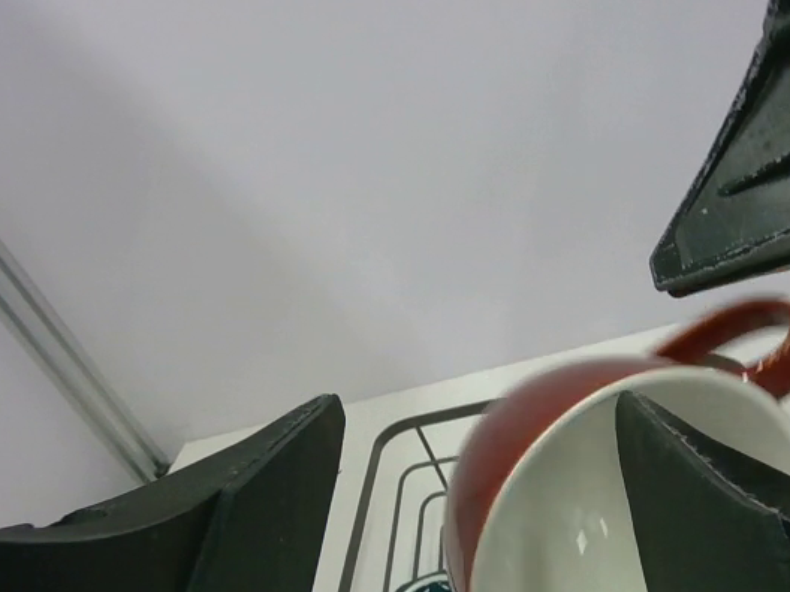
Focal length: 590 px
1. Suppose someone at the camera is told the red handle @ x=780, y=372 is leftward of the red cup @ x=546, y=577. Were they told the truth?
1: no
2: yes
1
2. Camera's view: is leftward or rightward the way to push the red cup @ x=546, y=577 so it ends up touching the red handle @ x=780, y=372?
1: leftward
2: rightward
2
